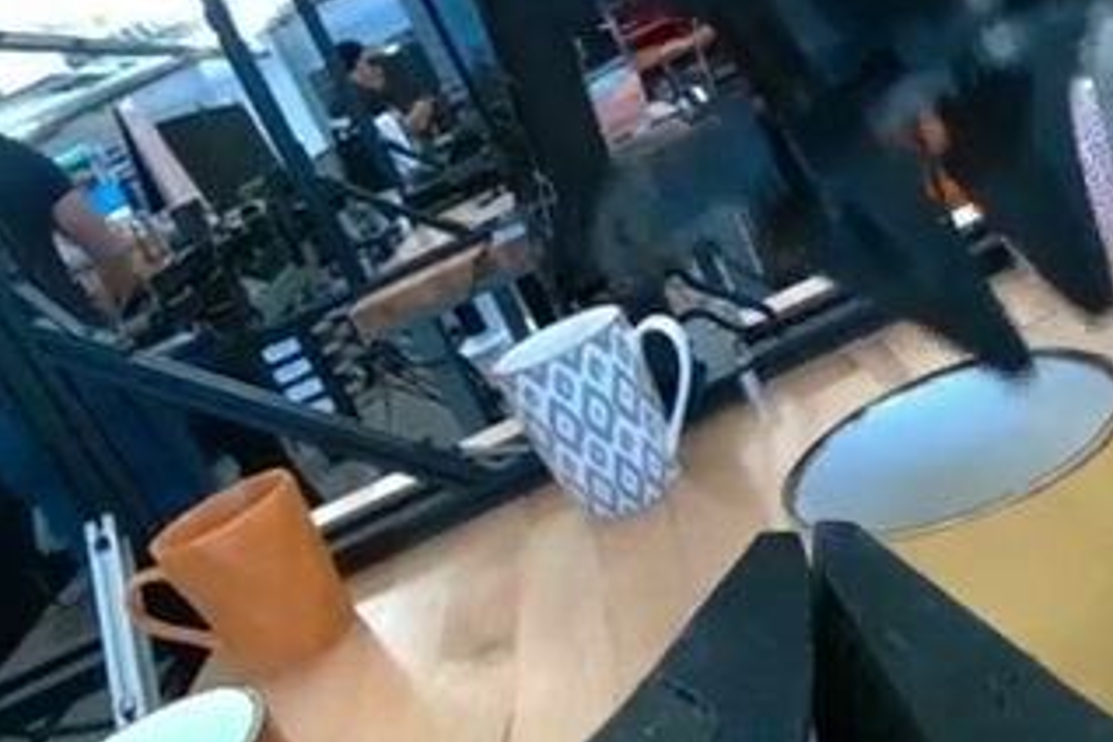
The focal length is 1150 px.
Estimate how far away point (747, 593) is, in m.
0.09
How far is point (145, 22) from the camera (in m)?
4.67
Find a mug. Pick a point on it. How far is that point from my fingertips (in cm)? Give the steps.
Where the fingertips would meet: pixel (810, 595), depth ~ 10.9 cm
Mug: pixel (246, 558), depth ~ 65.1 cm
Forward = object depth - fingertip depth = 65.1 - 10.9 = 54.2 cm
Right of the fingertips ~ -26.9 cm
Down from the fingertips ~ 7.1 cm
Distance = sqrt(forward**2 + right**2 + down**2) = sqrt(54.2**2 + (-26.9)**2 + 7.1**2) = 60.9 cm
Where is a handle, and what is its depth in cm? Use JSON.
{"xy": [152, 575], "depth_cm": 67.0}
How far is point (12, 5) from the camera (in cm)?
444.6
